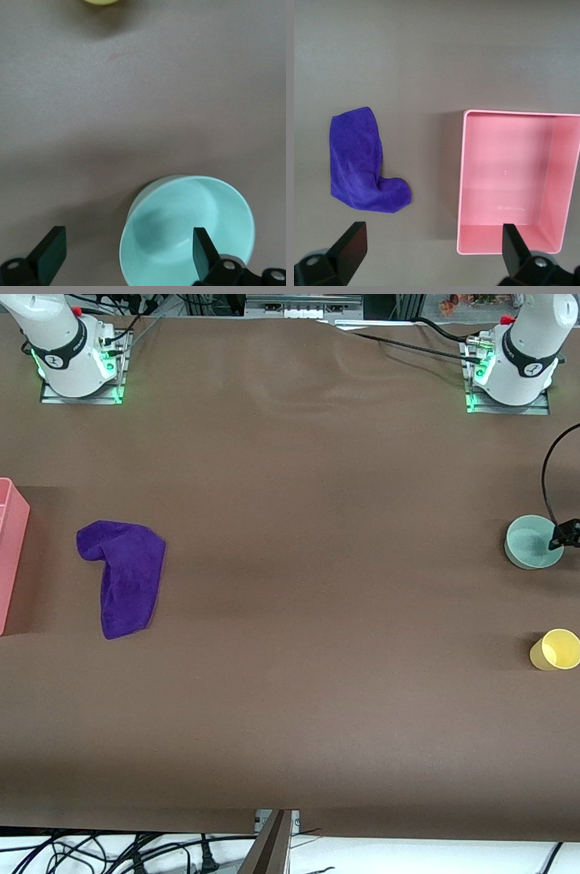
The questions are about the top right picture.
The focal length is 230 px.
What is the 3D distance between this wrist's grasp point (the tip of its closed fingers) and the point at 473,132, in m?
0.393

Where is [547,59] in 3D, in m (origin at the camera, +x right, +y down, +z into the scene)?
(0.248, -0.187, 0.499)

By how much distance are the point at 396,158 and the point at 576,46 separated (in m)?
0.483

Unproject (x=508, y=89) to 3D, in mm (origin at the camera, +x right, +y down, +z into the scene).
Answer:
(164, -122, 516)

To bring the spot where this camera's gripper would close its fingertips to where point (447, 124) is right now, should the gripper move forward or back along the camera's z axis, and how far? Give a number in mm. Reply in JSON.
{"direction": "forward", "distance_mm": 372}

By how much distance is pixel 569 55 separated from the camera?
0.497 m

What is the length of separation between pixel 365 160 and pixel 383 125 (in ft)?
0.298

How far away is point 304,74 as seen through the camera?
513mm

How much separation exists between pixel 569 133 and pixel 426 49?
35.6 centimetres

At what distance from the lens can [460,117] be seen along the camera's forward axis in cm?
53.2

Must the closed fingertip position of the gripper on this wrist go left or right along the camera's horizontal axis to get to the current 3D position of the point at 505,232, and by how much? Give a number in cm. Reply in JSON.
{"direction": "right", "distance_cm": 4.1}

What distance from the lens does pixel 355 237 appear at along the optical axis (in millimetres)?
134

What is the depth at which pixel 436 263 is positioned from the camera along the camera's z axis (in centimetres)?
62.9

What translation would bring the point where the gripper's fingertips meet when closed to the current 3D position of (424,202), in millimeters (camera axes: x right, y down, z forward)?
(-30, 89, 421)

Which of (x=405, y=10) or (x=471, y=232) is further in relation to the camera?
(x=471, y=232)

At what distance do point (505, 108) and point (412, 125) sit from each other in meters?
0.217

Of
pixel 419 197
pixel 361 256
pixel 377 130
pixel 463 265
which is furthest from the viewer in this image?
pixel 463 265

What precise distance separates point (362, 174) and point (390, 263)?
276 millimetres

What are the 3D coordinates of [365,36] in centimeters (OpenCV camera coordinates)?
(-15.0, -22.4, 49.3)

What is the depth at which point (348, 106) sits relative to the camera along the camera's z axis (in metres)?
0.529

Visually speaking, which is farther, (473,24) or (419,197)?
(419,197)

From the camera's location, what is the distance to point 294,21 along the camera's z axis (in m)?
0.487

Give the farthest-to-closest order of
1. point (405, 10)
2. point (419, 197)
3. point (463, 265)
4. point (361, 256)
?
point (463, 265) → point (419, 197) → point (405, 10) → point (361, 256)

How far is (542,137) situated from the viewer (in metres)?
0.539

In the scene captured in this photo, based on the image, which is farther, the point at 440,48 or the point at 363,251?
the point at 440,48

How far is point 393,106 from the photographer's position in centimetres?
52.8

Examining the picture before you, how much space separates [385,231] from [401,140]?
0.246 metres
